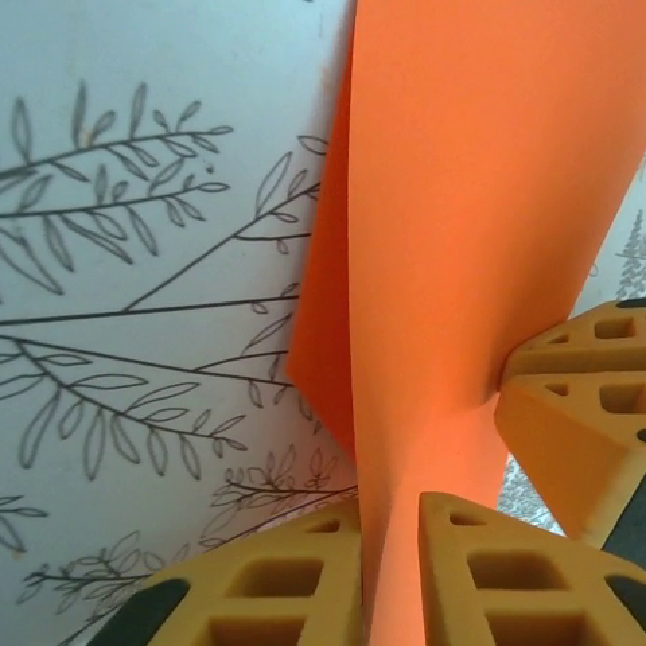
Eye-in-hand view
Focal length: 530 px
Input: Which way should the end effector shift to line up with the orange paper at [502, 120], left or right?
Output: right
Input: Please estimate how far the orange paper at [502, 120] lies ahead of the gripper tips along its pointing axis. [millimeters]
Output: 33 mm
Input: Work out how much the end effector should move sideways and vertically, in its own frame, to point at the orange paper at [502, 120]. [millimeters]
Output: 19 mm to the right, 64 mm up
